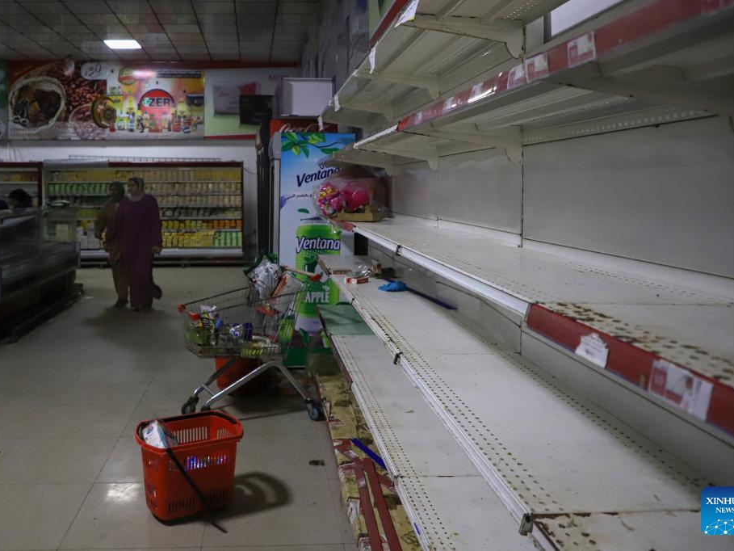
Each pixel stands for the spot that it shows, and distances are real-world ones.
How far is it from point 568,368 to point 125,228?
685cm

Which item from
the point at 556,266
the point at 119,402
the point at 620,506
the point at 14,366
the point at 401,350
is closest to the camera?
the point at 620,506

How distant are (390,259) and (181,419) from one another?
2.00 m

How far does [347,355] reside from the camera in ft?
11.0

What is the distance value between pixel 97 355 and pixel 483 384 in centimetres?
482

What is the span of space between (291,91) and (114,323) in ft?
10.5

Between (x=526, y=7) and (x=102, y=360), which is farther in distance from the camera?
(x=102, y=360)

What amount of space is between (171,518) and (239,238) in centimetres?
979

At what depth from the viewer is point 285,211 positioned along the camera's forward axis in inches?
215

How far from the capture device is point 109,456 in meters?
3.63

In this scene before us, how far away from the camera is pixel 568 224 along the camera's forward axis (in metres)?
2.03

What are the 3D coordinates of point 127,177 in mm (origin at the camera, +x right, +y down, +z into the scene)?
(-4550, -1861, 12234)

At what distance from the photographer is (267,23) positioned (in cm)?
1020

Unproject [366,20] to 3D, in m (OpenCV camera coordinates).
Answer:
(-0.01, -2.00, 5.10)

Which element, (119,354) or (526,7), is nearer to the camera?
(526,7)

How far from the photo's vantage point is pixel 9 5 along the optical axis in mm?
9127

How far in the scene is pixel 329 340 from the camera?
4.18m

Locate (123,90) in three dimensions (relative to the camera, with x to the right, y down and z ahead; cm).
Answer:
(-477, -363, 1265)

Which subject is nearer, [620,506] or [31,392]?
[620,506]

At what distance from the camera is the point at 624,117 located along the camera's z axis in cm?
166

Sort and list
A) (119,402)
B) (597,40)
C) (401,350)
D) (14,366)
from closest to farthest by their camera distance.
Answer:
(597,40), (401,350), (119,402), (14,366)

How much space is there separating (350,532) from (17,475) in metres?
1.82

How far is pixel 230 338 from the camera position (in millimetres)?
4164
